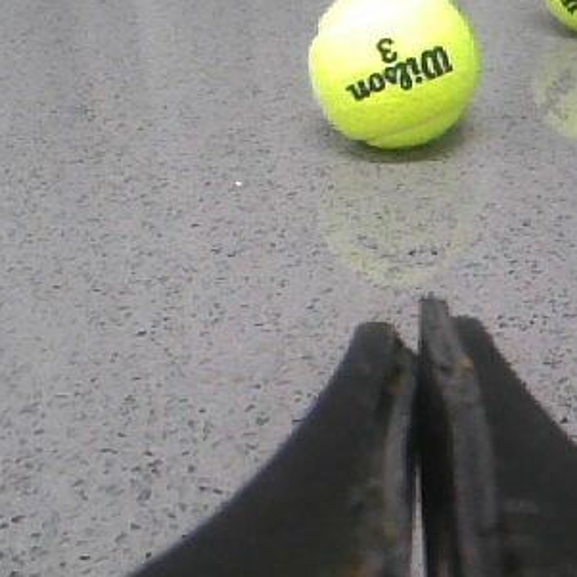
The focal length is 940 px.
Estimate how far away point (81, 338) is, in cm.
27.6
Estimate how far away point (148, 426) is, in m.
0.239
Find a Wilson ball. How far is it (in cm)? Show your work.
Pixel: (393, 48)
Edge pixels: (317, 31), (468, 97)
Span in the image = sqrt((468 - 317)^2 + (97 - 31)^2) = 165 px
Physical span: about 6.7 cm
Distance = focal length * physical span / span in the image = 940 * 6.7 / 165 = 38.2 cm
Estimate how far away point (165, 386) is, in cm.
25.4
